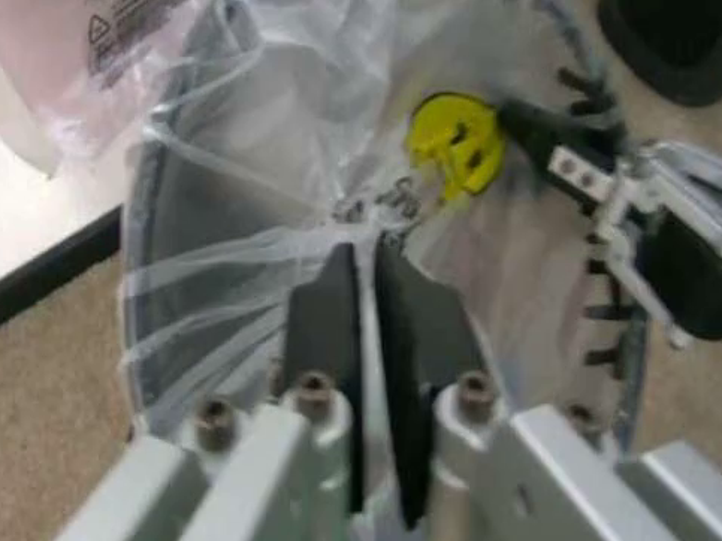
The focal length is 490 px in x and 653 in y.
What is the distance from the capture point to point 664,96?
77.4 centimetres

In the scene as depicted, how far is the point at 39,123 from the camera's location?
34.0cm

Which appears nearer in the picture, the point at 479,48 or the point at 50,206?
the point at 479,48

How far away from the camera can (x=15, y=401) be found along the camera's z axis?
50.0 cm

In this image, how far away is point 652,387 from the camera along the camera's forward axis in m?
0.599

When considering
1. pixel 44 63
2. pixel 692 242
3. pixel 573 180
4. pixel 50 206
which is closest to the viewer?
pixel 692 242

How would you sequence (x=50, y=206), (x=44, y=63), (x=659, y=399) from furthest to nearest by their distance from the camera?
1. (x=659, y=399)
2. (x=50, y=206)
3. (x=44, y=63)

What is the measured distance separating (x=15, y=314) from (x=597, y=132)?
0.595m

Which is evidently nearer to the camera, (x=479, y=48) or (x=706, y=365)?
(x=479, y=48)

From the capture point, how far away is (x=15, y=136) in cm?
32.9

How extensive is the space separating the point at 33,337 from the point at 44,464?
0.375 feet

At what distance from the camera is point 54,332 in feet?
1.750

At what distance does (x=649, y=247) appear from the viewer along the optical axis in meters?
0.215

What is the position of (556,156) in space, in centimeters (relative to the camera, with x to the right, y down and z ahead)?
(9.5, -4.2, 24.4)

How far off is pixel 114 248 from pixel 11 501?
0.232 meters

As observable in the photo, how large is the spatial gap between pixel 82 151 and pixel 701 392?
68.7 centimetres

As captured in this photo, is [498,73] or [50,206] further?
[50,206]

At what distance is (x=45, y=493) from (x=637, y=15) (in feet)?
3.013

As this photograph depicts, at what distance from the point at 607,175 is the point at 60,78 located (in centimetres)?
36.3

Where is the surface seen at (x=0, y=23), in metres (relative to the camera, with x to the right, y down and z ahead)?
(-0.230, -0.118, 0.290)

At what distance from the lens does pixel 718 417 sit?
23.26 inches

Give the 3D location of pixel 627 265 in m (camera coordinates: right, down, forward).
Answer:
(0.117, -0.002, 0.223)

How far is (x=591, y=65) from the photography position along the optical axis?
23.3 centimetres
